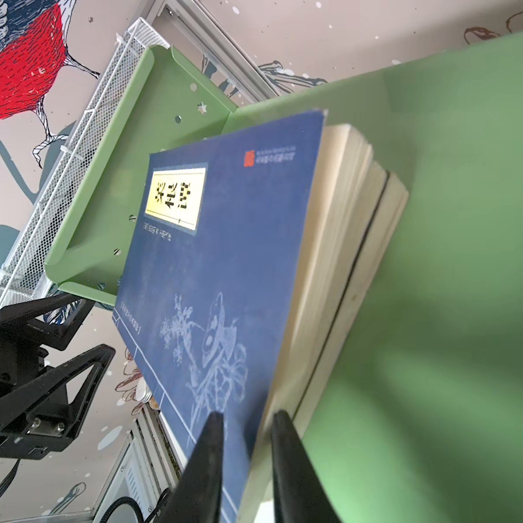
<question>If the image were displayed upside down on a monitor, which of the navy book near [203, 303] or the cartoon book near [269, 211] would a viewer see further up the screen?</question>
<answer>the navy book</answer>
<question>Suppose the picture is drawn on a screen starting at its top row. Which shows up first, the cartoon book near [269, 211] or the navy book near [203, 303]?</question>
<answer>the cartoon book</answer>
